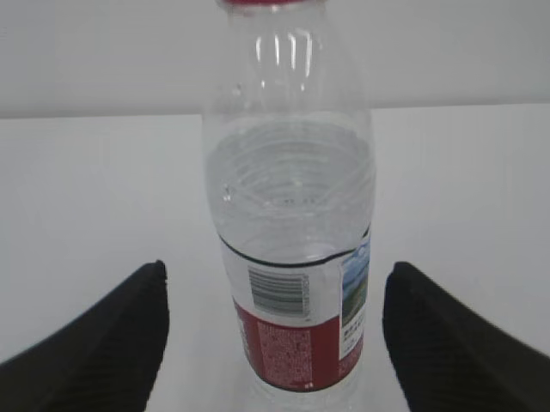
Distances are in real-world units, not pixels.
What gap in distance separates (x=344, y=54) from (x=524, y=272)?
0.29 meters

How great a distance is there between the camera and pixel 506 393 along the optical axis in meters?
0.07

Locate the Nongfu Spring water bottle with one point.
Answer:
(292, 215)

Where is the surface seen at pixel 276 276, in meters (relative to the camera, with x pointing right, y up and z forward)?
(0.000, -0.031, 0.153)

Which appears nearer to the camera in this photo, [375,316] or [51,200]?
[375,316]

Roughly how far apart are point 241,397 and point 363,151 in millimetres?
274

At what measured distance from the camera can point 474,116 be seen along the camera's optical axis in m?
0.47

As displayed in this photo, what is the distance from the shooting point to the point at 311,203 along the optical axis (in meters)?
0.14

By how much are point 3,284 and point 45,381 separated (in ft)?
1.02

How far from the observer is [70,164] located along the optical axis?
0.46 m

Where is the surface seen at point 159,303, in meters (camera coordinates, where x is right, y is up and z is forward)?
(-0.030, -0.029, 0.110)

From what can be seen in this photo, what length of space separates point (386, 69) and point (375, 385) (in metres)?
0.36

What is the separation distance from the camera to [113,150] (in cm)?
47.6

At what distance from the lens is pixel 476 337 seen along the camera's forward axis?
0.258 feet

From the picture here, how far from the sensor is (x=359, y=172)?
1.334 ft

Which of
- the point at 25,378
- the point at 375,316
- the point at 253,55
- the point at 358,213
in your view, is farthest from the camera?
the point at 253,55

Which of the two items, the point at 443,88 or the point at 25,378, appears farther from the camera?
the point at 443,88

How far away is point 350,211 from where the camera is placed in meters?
0.36
